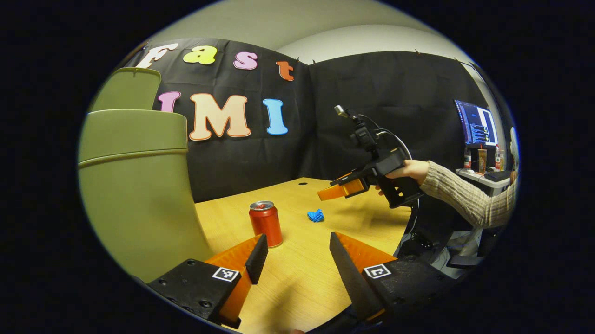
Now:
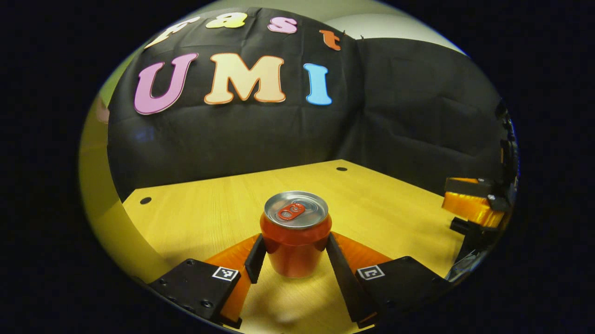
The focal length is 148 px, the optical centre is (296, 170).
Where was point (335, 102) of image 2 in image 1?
[291, 130]
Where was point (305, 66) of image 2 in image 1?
[264, 101]
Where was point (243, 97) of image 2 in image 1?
[219, 134]
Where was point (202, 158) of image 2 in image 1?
[191, 186]
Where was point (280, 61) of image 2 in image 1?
[245, 99]
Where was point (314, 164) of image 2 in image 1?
[281, 183]
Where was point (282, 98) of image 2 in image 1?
[248, 133]
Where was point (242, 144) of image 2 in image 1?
[222, 172]
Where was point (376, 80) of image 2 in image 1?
[324, 105]
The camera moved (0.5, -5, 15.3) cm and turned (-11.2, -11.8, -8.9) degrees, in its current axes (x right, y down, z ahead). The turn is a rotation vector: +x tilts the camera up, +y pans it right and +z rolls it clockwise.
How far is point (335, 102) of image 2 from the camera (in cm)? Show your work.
Same point in image 1: (291, 130)
Lens distortion: too large to triangulate
Depth ≈ 70.0 cm
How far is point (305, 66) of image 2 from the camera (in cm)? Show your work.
Same point in image 1: (264, 101)
Lens distortion: too large to triangulate
Depth ≈ 56.3 cm
